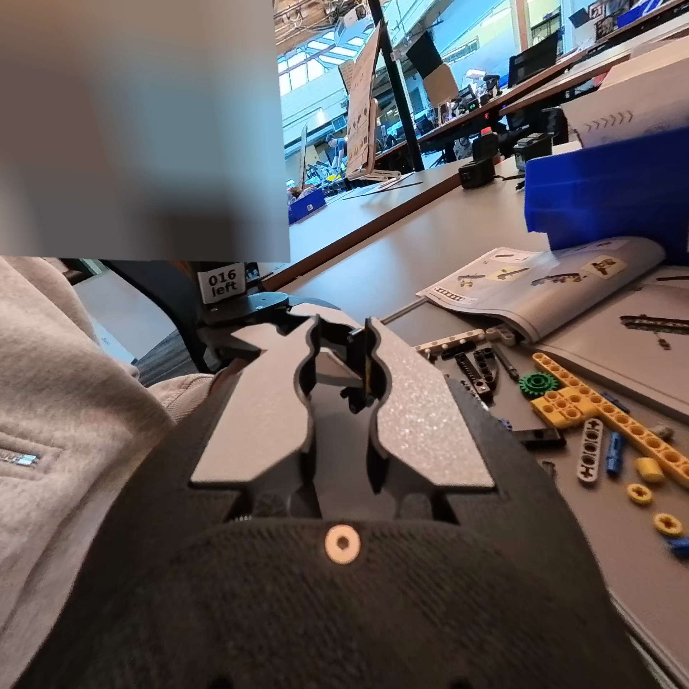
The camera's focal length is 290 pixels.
> What's the distance between the axle near 404,309 and the surface at 607,88 in millimetres?
239
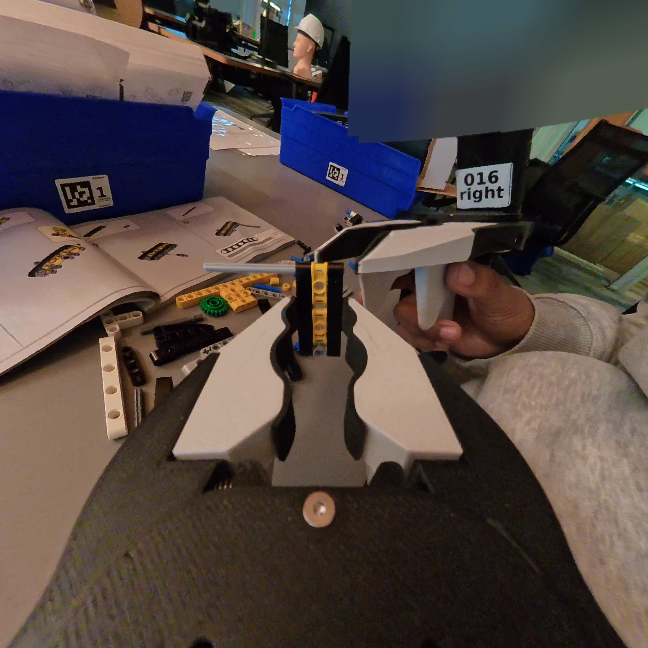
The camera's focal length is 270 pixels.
> What's the distance between the open instruction booklet near 105,259 and the green gear near 214,305 in millimetres?
84
